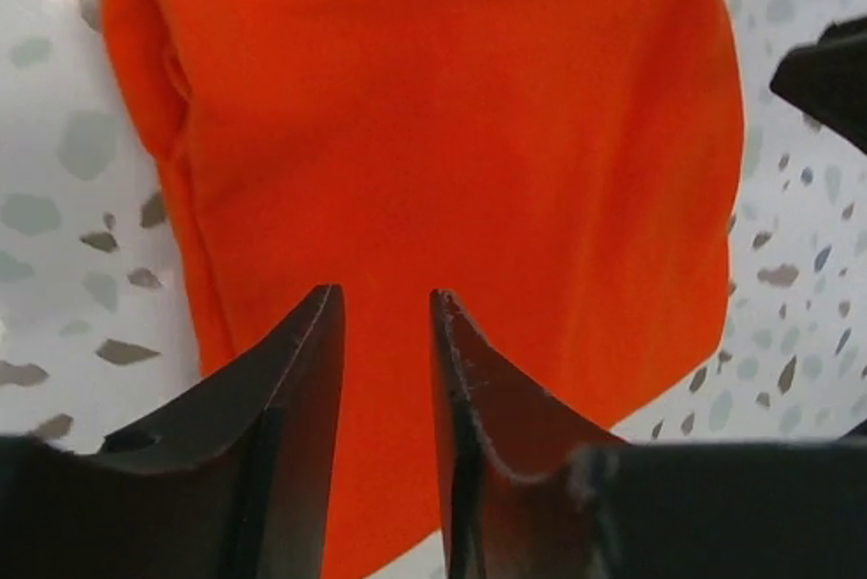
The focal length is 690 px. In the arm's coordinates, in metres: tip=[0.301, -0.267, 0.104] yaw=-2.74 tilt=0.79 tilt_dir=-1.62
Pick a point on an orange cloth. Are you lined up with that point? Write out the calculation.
Orange cloth: pixel (484, 108)
Spot straight below the gripper: (305, 240)
Gap right in the image ≈ 0.060 m
Gap up in the image ≈ 0.039 m
Image right, in the arm's axes = (cos(yaw), sin(yaw)) = (cos(-2.74), sin(-2.74)) = (-0.920, -0.391)
Image up, in the arm's axes = (-sin(yaw), cos(yaw)) = (0.391, -0.920)
Move = gap right × image right + gap up × image up = 0.060 × (-0.920, -0.391) + 0.039 × (0.391, -0.920) = (-0.040, -0.059) m
Goal = tip + move = (0.301, -0.267) + (-0.040, -0.059) = (0.261, -0.326) m
Distance to move = √((-0.040)² + (-0.059)²) = 0.071 m
Lined up (within 0.02 m)? 0.071 ≥ 0.02, so no
